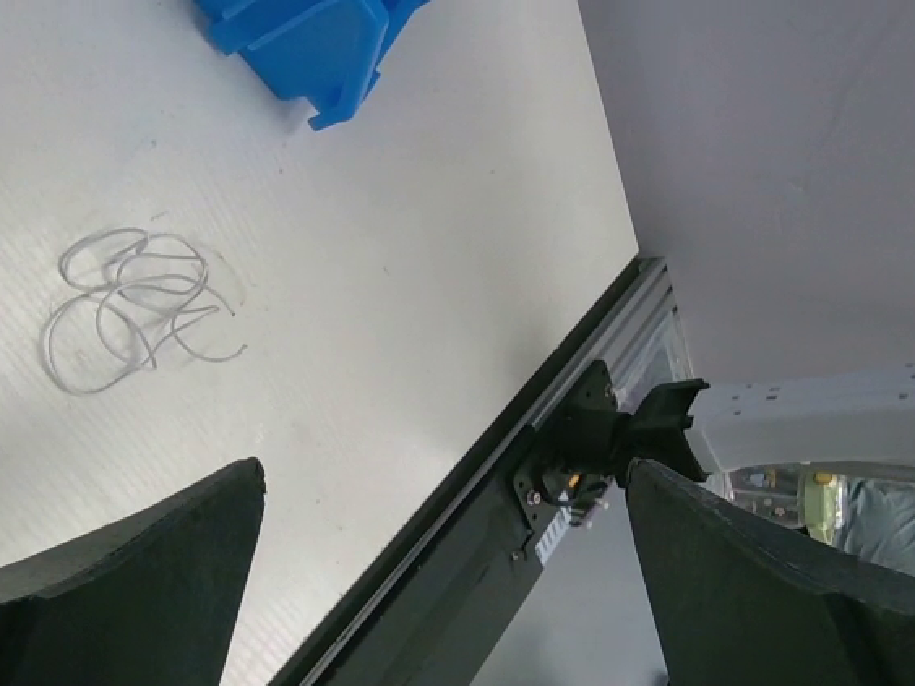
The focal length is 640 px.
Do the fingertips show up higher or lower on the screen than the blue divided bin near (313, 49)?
lower
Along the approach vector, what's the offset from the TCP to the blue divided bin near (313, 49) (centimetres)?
approximately 26.5 cm
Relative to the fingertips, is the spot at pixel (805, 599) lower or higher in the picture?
lower
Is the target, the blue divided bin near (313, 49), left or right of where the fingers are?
left
